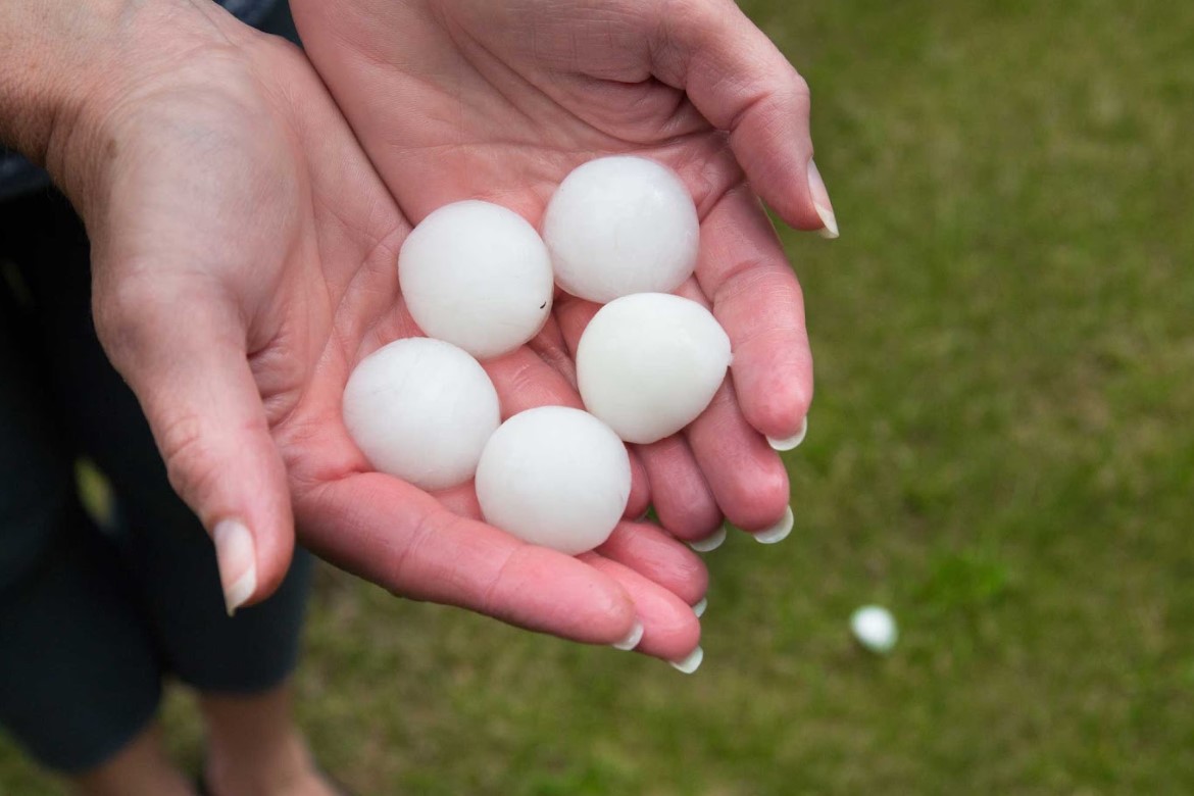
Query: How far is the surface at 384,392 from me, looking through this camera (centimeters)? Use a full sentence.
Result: From where the picture was taken, the surface at 384,392 is about 35 centimeters away.
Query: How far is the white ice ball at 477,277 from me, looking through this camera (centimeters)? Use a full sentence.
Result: From where the picture was taken, the white ice ball at 477,277 is about 37 centimeters away.
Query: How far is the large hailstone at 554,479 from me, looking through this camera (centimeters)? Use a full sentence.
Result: From where the picture was taken, the large hailstone at 554,479 is about 35 centimeters away.
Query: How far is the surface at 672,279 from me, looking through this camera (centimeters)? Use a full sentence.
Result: From where the picture was taken, the surface at 672,279 is about 38 centimeters away.
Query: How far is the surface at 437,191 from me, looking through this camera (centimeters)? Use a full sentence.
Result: From where the picture was taken, the surface at 437,191 is about 39 centimeters away.
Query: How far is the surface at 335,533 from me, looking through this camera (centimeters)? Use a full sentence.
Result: From where the picture was taken, the surface at 335,533 is about 32 centimeters away.
